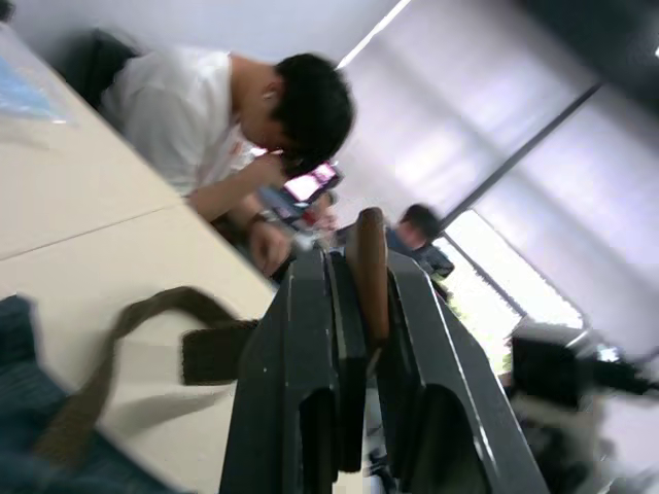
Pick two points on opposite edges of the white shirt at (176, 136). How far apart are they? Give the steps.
Real size ≈ 28.4 cm
Endpoints: (159, 51), (188, 195)
Apparent size = √((188 − 159)² + (195 − 51)²) = 147 px
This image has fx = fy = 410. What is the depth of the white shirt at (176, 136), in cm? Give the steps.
Distance from the camera = focal length × real size / apparent size = 410 × 28.4 / 147 = 79.2 cm
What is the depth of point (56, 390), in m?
0.239
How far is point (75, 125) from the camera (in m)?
0.523
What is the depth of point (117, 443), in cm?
24.3
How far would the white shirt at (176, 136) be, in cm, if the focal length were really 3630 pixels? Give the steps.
Distance from the camera = focal length × real size / apparent size = 3630 × 28.4 / 147 = 701.3 cm
